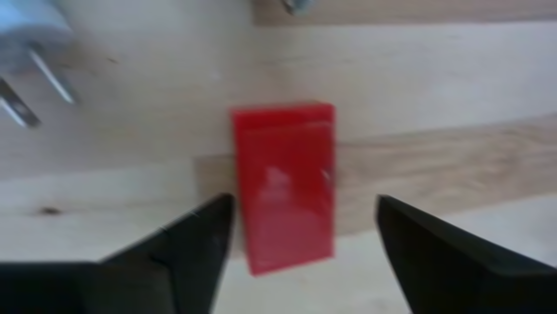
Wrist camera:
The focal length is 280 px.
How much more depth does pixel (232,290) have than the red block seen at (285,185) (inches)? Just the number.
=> 1.0
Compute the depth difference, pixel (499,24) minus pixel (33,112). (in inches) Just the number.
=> 1.3
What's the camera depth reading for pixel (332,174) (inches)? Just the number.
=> 3.9
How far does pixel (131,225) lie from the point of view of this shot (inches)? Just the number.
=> 4.0
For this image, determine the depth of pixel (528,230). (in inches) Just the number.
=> 6.4
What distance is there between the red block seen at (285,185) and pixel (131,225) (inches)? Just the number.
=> 2.3
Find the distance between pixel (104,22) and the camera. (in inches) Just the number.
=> 3.3
